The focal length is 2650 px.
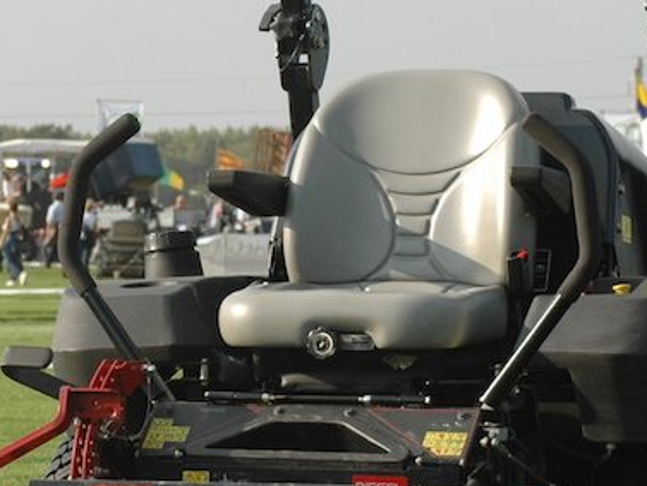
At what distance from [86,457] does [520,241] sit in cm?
141

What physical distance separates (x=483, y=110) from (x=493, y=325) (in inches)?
29.1

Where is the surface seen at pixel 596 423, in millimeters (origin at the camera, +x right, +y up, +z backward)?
(703, -466, -6940)

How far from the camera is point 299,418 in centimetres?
704

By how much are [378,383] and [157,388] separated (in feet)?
2.10

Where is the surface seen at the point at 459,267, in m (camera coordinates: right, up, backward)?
(0.38, -0.07, -7.55)

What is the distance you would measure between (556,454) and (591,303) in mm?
650

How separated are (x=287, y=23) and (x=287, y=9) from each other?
48 millimetres

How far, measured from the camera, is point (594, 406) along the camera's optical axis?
6.92 metres

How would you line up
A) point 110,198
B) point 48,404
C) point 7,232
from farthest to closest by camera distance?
point 110,198, point 7,232, point 48,404

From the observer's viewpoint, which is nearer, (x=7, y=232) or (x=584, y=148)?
(x=584, y=148)

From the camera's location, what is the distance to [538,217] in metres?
7.66

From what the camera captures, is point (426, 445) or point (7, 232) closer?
point (426, 445)

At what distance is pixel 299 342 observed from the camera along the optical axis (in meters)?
7.20

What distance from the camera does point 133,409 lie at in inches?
287

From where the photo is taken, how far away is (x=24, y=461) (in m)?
14.6

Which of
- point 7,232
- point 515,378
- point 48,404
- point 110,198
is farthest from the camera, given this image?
point 110,198

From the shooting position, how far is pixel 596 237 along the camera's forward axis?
22.7 feet

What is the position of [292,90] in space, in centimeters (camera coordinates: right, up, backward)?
(-10, 49, -853)

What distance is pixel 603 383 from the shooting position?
6.88 meters

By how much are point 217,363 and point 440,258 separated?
711mm

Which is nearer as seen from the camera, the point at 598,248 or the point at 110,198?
the point at 598,248

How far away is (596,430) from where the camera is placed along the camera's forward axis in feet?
22.8
